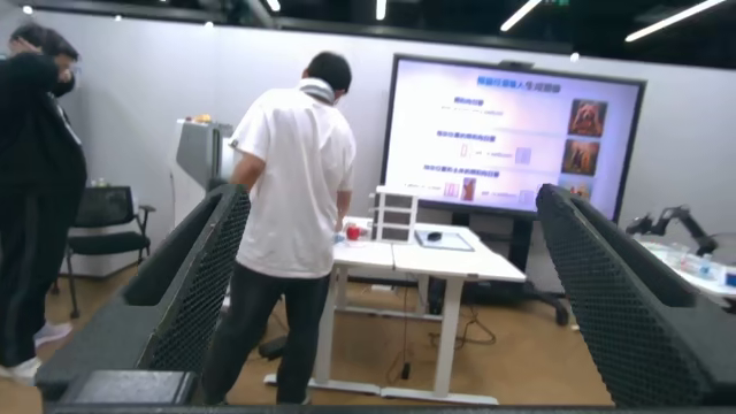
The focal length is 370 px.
distance from pixel (677,171) to pixel (99,73), in cm? Write numbers in words.
four hundred ninety-six centimetres
Pixel (262,347) and pixel (666,31): which of them is farther from the lens?
pixel (666,31)
What's the distance to pixel (311,175) from the camera position, in cm? Write numbers in words.
one hundred thirty-eight centimetres
Calculate the distance from pixel (277,175) to pixel (311,175). Give it in cm. Write numbers in words.
twelve centimetres
What distance separates pixel (378,273) from the camera, in cm? Write numbers in words.
three hundred fifty-four centimetres
So which is further, pixel (277,175) or pixel (99,73)?
pixel (99,73)
Checking: how far is pixel (677,171) from my camera right now, in cm? Write numbers in words.
three hundred centimetres
